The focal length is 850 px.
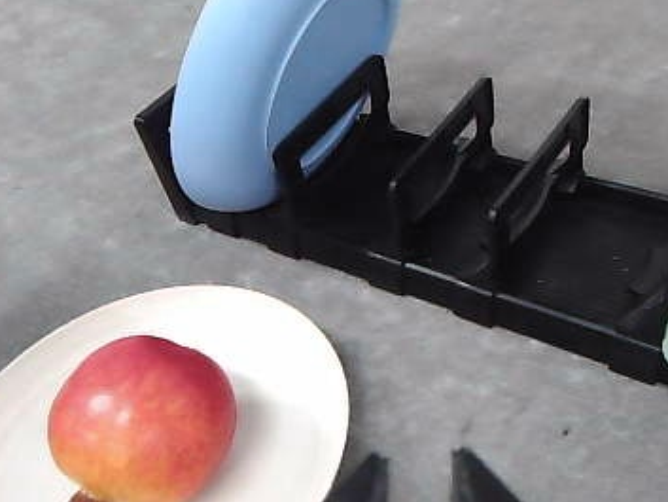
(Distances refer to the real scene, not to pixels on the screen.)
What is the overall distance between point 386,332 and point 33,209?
29.2cm

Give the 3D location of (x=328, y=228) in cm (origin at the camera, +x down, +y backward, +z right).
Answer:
(-1.4, -51.6, -0.3)

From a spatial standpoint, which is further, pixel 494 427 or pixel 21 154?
pixel 21 154

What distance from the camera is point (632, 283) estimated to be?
439 millimetres

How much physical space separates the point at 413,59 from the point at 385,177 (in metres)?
0.153

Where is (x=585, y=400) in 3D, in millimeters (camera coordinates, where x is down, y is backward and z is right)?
(73, -405, 122)

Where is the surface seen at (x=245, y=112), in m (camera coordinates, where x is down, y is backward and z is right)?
(-0.069, -0.435, -0.044)

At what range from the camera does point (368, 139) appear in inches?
22.00

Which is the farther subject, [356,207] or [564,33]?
[564,33]

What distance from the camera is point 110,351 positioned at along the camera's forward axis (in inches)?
15.59

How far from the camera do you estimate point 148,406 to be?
0.374 meters

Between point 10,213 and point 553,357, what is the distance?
39.6 centimetres

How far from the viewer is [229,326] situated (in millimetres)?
469

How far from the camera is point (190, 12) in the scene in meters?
0.794

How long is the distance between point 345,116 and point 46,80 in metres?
0.336

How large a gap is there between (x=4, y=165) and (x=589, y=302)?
1.476 ft

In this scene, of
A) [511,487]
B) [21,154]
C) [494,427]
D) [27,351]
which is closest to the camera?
[511,487]

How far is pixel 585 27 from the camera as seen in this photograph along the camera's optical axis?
0.645 m

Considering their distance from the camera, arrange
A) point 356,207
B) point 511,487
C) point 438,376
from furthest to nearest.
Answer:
1. point 356,207
2. point 438,376
3. point 511,487

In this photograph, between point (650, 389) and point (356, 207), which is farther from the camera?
point (356, 207)

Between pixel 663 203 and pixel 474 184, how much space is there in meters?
0.114

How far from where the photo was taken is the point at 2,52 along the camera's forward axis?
31.80 inches

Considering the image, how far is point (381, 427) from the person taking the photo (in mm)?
422
